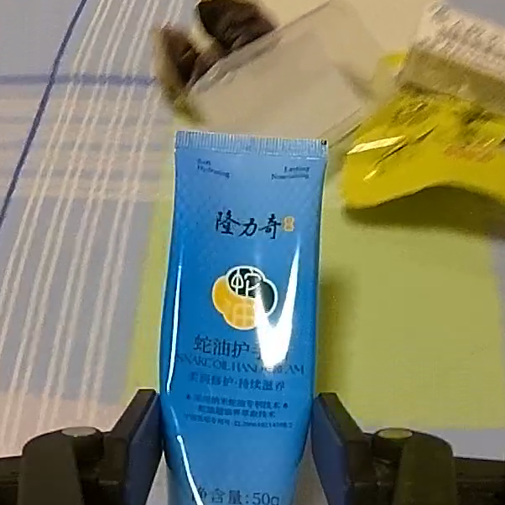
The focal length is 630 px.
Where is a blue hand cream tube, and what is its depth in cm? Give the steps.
Pixel: (238, 306)
Edges: (160, 351), (314, 359)
Apparent size = √((314 − 160)² + (359 − 351)²) = 154 px
Actual size ≈ 3.9 cm
Depth = focal length × actual size / apparent size = 630 × 3.9 / 154 = 16.0 cm
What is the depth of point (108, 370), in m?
0.237
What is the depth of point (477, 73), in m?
0.278
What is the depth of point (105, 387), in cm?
23.4
